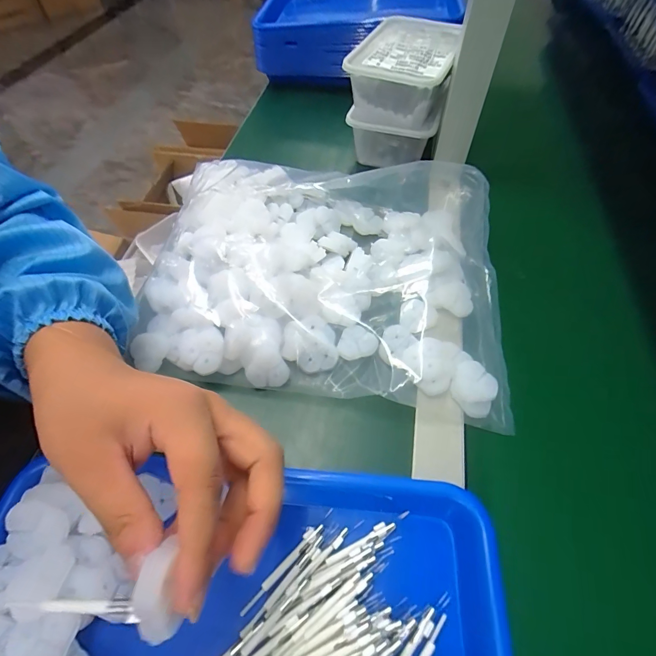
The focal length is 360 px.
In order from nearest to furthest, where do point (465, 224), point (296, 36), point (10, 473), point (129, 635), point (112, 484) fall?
point (112, 484), point (129, 635), point (10, 473), point (465, 224), point (296, 36)

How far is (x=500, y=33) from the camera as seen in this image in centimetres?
33.8

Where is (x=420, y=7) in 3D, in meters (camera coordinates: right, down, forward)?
(0.163, -0.565, 0.637)

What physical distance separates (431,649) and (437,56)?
1.841 ft

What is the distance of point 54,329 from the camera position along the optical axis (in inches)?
8.70

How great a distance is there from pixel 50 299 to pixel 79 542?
0.515 ft

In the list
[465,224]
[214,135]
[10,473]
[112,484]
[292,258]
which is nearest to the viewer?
[112,484]

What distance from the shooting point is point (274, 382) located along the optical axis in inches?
12.43

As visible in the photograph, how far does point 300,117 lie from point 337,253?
0.371 m

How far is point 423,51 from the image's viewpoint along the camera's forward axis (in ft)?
1.380

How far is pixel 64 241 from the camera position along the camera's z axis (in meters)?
0.270

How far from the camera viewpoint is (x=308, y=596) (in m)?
0.230

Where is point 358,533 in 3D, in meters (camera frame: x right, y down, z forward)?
(0.021, 0.145, 0.255)

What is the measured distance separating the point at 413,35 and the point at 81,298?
0.451 metres

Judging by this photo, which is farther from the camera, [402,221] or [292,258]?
[402,221]

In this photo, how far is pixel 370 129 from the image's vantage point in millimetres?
452

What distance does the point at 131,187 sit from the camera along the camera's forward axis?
5.169 feet

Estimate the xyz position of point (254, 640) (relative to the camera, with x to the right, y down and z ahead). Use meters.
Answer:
(-0.045, 0.190, 0.220)

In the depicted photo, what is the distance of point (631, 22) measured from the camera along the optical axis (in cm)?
75.8

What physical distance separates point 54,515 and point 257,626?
0.147 m

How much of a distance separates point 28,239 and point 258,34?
1.625 feet

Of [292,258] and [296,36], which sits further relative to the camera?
[296,36]
